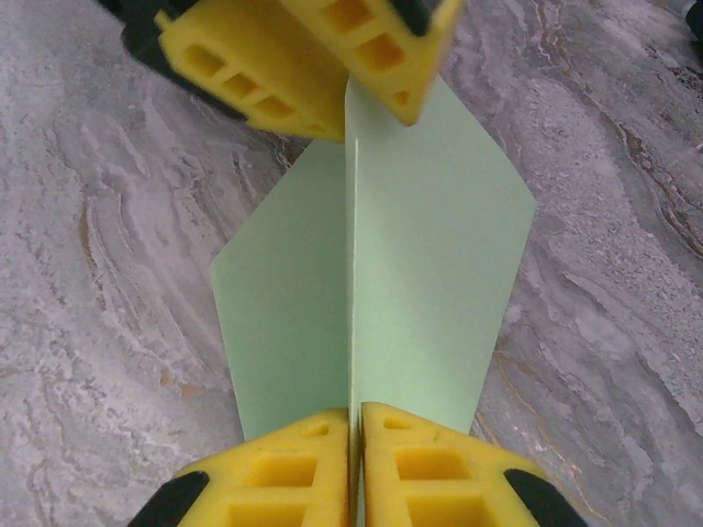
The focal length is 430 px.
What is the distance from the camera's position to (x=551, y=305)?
16.4cm

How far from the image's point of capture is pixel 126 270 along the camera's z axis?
0.137m

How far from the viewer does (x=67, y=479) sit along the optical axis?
10.8 centimetres

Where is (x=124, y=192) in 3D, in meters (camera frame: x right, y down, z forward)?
(-0.080, -0.025, 0.150)

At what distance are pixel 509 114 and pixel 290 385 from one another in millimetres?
172

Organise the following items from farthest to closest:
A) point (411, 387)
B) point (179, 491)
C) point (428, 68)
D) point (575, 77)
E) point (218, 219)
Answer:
1. point (575, 77)
2. point (218, 219)
3. point (411, 387)
4. point (428, 68)
5. point (179, 491)

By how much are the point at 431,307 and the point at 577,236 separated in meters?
0.084

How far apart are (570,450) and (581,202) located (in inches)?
4.37

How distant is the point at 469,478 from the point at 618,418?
4.47 inches

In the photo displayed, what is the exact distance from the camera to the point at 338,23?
9.1 centimetres

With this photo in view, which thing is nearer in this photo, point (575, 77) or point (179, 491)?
point (179, 491)

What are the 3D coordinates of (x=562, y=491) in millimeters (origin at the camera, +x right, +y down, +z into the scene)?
(65, 70, 131)

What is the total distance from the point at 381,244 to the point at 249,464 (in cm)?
8.8

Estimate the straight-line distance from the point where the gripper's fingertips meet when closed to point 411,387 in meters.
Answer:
0.043

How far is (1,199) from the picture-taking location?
0.140 metres

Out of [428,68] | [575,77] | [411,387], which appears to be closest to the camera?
[428,68]

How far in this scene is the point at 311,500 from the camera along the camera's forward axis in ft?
0.190

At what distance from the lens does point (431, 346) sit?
0.463 ft

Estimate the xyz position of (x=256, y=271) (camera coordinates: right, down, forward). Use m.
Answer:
(-0.033, 0.003, 0.145)

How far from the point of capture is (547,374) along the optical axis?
149 millimetres

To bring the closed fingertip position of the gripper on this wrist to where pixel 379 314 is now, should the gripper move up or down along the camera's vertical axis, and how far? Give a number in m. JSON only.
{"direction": "up", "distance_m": 0.020}

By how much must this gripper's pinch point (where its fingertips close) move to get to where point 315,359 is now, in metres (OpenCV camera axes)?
(-0.013, -0.006, 0.040)

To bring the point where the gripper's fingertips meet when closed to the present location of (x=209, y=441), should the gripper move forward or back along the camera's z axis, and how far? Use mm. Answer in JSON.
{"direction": "forward", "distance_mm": 25}

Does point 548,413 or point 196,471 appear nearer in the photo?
point 196,471

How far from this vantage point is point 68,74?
17.0cm

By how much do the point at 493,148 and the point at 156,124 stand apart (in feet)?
0.470

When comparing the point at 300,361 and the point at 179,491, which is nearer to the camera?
the point at 179,491
